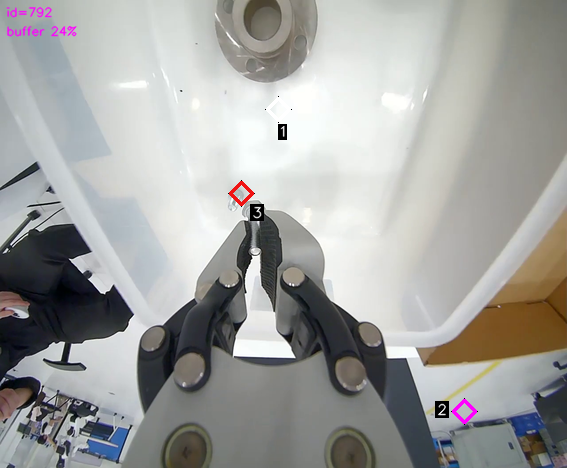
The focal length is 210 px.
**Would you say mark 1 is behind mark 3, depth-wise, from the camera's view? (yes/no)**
no

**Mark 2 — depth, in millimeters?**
2955 mm from the camera.

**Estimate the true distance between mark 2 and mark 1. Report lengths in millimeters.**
I'd say 5135 mm.

